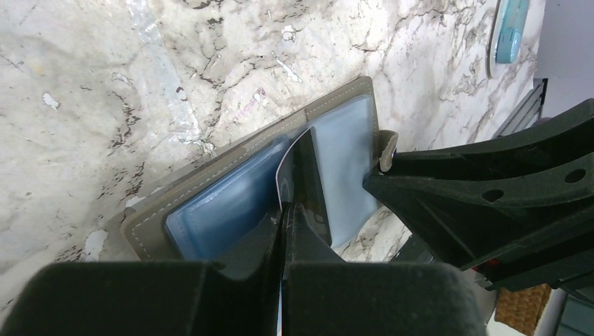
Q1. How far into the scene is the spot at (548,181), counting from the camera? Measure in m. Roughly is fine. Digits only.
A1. 0.13

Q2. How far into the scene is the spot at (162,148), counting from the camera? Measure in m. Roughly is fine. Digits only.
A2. 0.12

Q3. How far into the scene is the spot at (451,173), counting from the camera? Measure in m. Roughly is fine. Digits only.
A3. 0.19

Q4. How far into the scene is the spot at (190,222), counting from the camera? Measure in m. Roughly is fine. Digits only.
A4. 0.12

